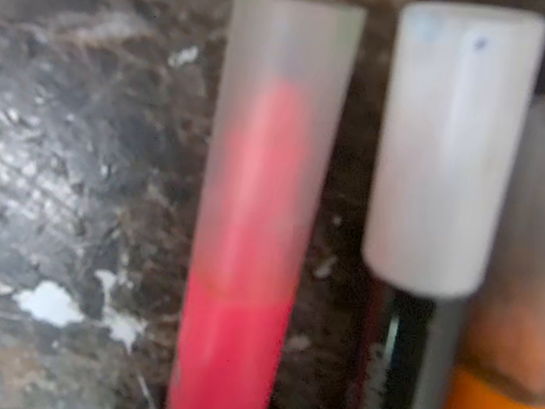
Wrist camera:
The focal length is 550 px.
The distance between the camera and the black pen located at [405, 394] comes out to 7.9 centimeters.
Seen from the camera, the whitish cap located at [452, 152] lies at a depth of 6.6 centimeters.
Relative to the camera, the red pen located at [217, 394] sits at a depth of 7.7 centimeters.
The depth of pixel [458, 197] is 6.9 centimeters.
From the viewpoint of this photo, pixel [502, 229] is 7.7 centimeters away.
In the depth comparison of pixel [428, 86] and pixel [353, 258], the closer one is pixel [428, 86].
The distance between the camera and pixel [27, 191] comes out to 7.8 centimeters.
The depth of pixel [452, 200] is 6.9 centimeters.
